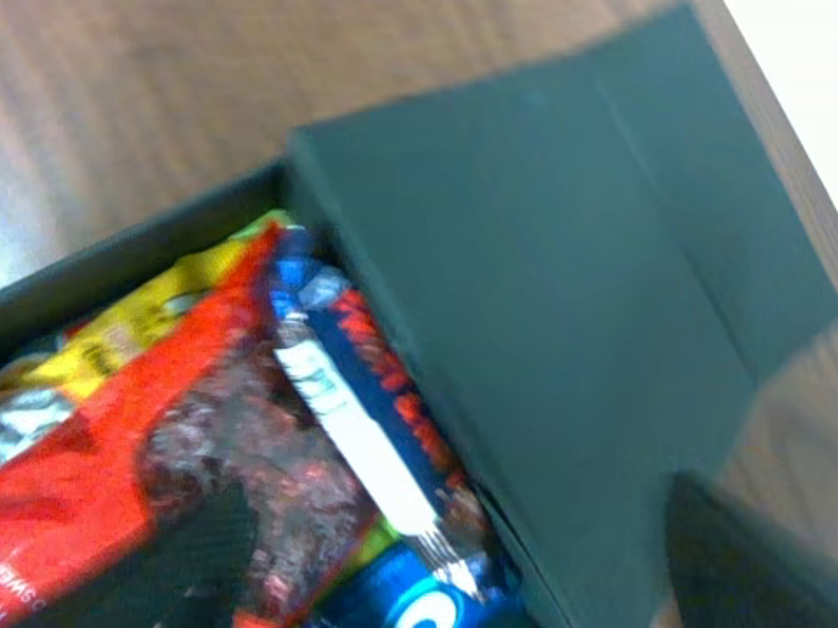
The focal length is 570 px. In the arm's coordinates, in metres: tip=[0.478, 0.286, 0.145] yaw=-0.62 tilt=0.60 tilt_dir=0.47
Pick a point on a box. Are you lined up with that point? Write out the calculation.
Box: at (549, 206)
Where the gripper would land if lowered vertically: (376, 458)
Offset right in the image: about 0.071 m
Offset up in the image: about 0.088 m
Image right, in the arm's axes = (cos(yaw), sin(yaw)) = (cos(-0.62), sin(-0.62)) = (0.814, -0.581)
Image up, in the arm's axes = (-sin(yaw), cos(yaw)) = (0.581, 0.814)
Move = offset right * image right + offset up * image up = 0.071 * (0.814, -0.581) + 0.088 * (0.581, 0.814) = (0.109, 0.030) m
Goal = tip + move = (0.478, 0.286) + (0.109, 0.030) = (0.587, 0.316) m
Length of the move = sqrt(0.109^2 + 0.030^2) = 0.113 m
Lined up (within 0.02 m)? 0.113 >= 0.02, so no
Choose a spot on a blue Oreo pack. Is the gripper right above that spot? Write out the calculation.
Blue Oreo pack: at (370, 593)
Where the gripper would land if lowered vertically: (376, 458)
Offset right in the image: about 0.003 m
Offset up in the image: about -0.046 m
Image right, in the arm's axes = (cos(yaw), sin(yaw)) = (cos(-0.62), sin(-0.62)) = (0.814, -0.581)
Image up, in the arm's axes = (-sin(yaw), cos(yaw)) = (0.581, 0.814)
Move = offset right * image right + offset up * image up = 0.003 * (0.814, -0.581) + (-0.046) * (0.581, 0.814) = (-0.024, -0.039) m
Goal = tip + move = (0.478, 0.286) + (-0.024, -0.039) = (0.454, 0.247) m
Length of the move = sqrt((-0.024)^2 + (-0.039)^2) = 0.046 m
Lined up (within 0.02 m)? 0.046 >= 0.02, so no
